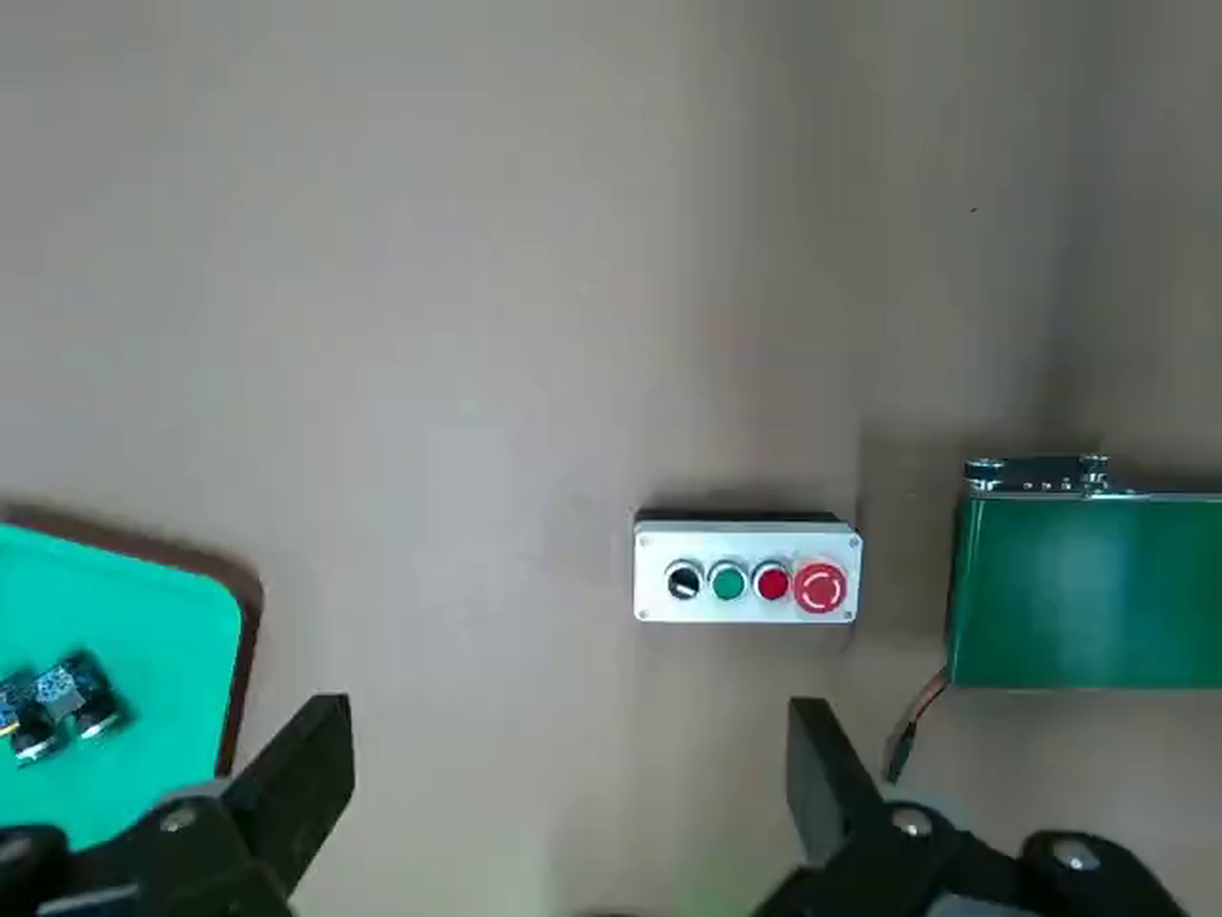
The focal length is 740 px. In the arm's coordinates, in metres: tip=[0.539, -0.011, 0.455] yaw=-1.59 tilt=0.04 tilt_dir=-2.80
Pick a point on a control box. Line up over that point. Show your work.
Control box: at (747, 572)
Where the gripper would land: (606, 441)
Error right in the image ~ 0.106 m
Error up in the image ~ -0.091 m
Image right, in the arm's axes = (cos(yaw), sin(yaw)) = (cos(-1.59), sin(-1.59)) = (-0.019, -1.000)
Image up, in the arm's axes = (-sin(yaw), cos(yaw)) = (1.000, -0.019)
Move = error right * image right + error up * image up = 0.106 * (-0.019, -1.000) + (-0.091) * (1.000, -0.019) = (-0.093, -0.104) m
New position = tip + move = (0.539, -0.011) + (-0.093, -0.104) = (0.446, -0.115) m
Distance to move = sqrt((-0.093)**2 + (-0.104)**2) = 0.140 m
Lined up to begin with (within 0.02 m)? 0.140 >= 0.02, so no
